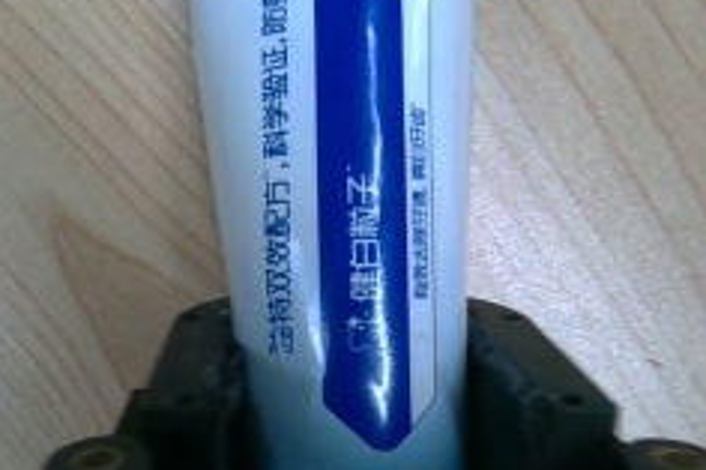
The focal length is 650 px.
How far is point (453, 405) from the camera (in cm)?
7.8
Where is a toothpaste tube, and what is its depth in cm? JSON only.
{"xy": [330, 34], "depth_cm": 7.0}
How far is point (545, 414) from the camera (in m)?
0.07
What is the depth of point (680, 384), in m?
0.12
